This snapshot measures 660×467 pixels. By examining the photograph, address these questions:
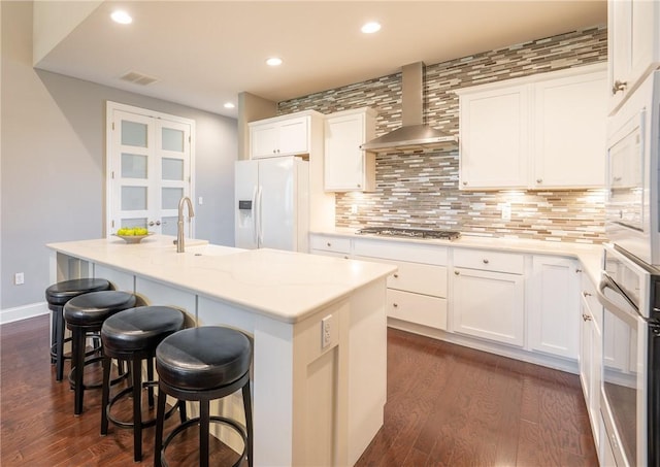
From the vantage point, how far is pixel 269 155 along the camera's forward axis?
419 centimetres

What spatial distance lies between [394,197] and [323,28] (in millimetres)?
1849

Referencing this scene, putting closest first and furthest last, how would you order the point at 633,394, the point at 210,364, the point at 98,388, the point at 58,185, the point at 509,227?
the point at 633,394 → the point at 210,364 → the point at 98,388 → the point at 509,227 → the point at 58,185

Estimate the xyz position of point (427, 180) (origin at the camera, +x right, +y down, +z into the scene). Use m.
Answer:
(1.04, -0.56, 3.57)

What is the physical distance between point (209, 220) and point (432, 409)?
14.5ft

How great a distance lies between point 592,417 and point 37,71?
5549mm

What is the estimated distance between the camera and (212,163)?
5.44 metres

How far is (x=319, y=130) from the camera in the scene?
395 cm

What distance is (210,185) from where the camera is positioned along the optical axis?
5426 mm

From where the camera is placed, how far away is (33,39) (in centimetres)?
354

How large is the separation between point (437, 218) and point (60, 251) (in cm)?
330

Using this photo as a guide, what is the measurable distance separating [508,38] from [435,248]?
1926 millimetres

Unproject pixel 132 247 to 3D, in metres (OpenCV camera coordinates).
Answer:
(-1.48, 0.11, 2.52)

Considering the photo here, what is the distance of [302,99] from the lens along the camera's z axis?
4.57 meters

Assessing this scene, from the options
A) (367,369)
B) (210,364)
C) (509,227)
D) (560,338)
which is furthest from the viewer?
(509,227)

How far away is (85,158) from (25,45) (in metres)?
1.20

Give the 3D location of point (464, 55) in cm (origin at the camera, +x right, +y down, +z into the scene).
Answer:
(130, -172, 325)

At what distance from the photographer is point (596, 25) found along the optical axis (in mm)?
2678

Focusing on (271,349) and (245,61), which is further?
(245,61)

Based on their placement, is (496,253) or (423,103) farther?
(423,103)

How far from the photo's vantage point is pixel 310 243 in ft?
12.8

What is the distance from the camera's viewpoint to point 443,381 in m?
2.36

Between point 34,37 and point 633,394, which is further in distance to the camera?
point 34,37
